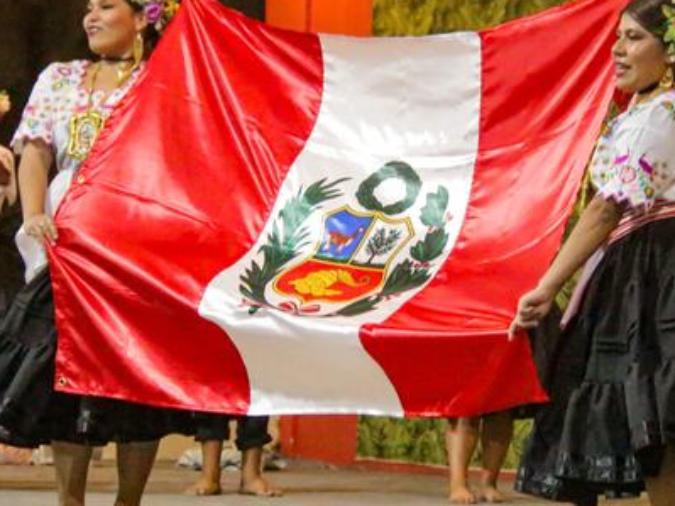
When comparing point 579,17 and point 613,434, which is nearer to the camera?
point 613,434

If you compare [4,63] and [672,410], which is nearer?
[672,410]

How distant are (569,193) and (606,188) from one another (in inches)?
36.5

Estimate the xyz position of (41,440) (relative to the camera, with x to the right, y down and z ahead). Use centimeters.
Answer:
(-75, 48, 542)

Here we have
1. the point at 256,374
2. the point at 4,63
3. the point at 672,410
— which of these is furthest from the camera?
the point at 4,63

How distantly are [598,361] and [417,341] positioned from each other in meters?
0.69

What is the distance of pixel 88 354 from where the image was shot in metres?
5.38

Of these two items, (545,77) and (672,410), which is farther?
(545,77)

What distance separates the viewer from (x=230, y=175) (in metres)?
5.79

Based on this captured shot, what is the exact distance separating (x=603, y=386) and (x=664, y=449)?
18 centimetres

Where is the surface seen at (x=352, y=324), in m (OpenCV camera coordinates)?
(0.04, 0.17, 5.24)

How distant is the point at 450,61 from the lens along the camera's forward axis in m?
5.84

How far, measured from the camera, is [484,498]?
846cm

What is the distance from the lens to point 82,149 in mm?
5671

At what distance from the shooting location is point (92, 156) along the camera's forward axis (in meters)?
5.66

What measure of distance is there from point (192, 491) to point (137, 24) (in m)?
2.94

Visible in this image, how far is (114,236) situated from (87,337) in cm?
30

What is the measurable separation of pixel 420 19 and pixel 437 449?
227 cm

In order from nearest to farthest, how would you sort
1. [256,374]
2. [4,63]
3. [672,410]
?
[672,410] < [256,374] < [4,63]

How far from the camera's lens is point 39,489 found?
8.21 m

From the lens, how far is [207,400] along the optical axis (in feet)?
17.4

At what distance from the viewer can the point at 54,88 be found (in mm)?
5681

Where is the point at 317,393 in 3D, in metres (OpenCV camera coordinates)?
(-0.05, 0.35, 5.24)
